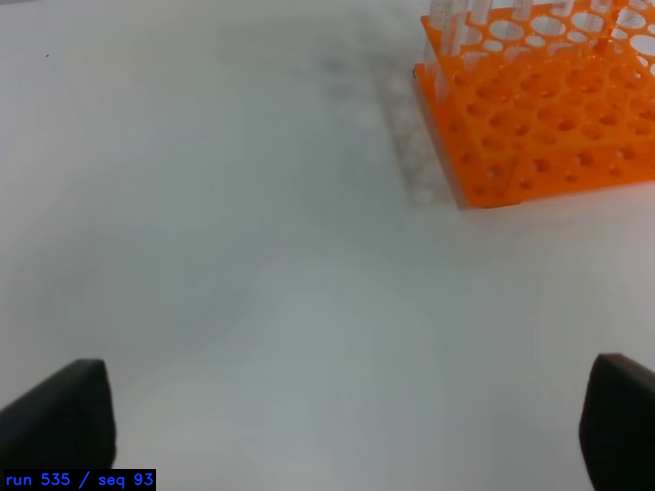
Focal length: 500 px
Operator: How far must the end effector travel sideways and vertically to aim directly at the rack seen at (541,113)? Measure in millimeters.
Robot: 151 right and 23 up
